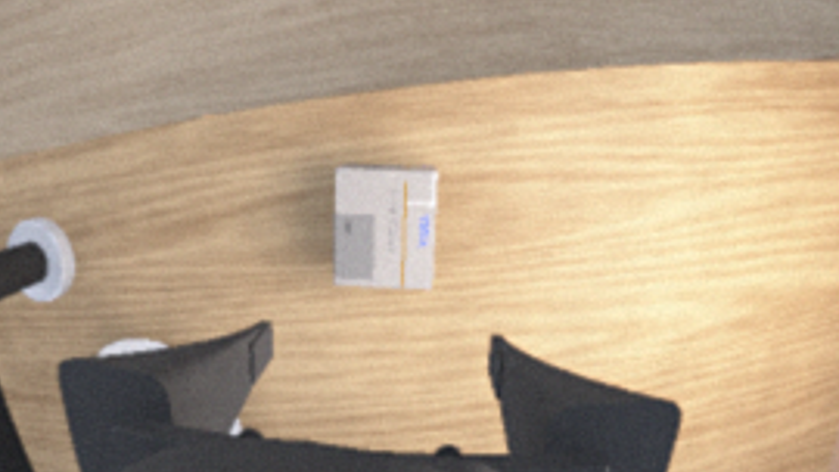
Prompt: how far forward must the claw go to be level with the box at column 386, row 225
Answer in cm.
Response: Approx. 25.2 centimetres.

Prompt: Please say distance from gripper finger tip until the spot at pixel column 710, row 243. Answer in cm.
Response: Approx. 42.4 centimetres.

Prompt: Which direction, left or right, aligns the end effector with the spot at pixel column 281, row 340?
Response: Left.

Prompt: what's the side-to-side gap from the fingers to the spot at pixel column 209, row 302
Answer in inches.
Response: Left: 7.5 inches.

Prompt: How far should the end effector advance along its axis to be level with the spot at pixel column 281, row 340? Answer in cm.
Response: Approx. 30.9 centimetres.

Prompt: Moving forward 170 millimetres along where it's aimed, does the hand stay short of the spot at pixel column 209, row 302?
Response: Yep.

